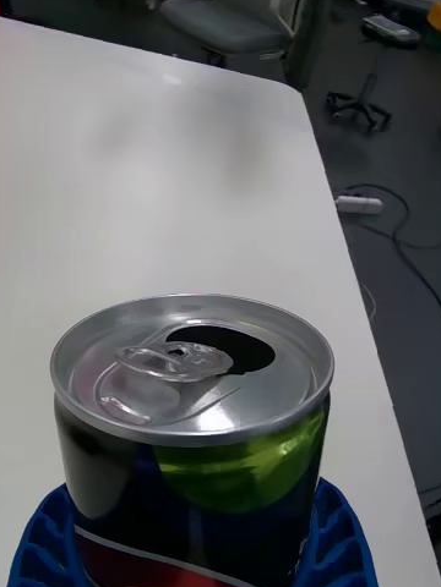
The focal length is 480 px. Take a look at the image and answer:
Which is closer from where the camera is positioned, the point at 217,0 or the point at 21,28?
the point at 21,28

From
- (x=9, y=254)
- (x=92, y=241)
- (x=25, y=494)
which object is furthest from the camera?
(x=92, y=241)

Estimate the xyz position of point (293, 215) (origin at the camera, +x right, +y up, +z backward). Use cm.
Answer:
(6.9, 7.3, -46.9)

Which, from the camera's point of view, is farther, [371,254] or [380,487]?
[371,254]

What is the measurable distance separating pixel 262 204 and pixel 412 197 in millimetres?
2197

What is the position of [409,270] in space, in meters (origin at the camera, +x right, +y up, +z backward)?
(0.753, 0.087, -1.962)

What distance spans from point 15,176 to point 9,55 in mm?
269

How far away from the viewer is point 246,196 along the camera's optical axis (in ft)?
1.56

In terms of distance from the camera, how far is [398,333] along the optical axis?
167.2 centimetres

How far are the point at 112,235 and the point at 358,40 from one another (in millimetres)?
4647

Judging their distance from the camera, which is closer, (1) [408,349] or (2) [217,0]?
(1) [408,349]

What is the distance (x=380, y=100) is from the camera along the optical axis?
3346 millimetres

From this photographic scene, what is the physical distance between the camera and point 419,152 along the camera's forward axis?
286.9 cm

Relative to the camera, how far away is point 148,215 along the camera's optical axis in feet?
1.36

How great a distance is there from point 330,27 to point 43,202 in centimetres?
478.3

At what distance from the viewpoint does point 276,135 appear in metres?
0.59

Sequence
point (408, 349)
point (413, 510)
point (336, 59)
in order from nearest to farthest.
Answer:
point (413, 510)
point (408, 349)
point (336, 59)

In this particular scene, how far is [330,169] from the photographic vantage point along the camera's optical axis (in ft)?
8.06

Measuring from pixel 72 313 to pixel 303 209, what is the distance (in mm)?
262

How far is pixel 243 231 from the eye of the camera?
0.43m

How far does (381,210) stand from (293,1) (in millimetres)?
1021

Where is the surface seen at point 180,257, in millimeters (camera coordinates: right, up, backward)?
(-32, 28, -384)

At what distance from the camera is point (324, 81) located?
3.38 m
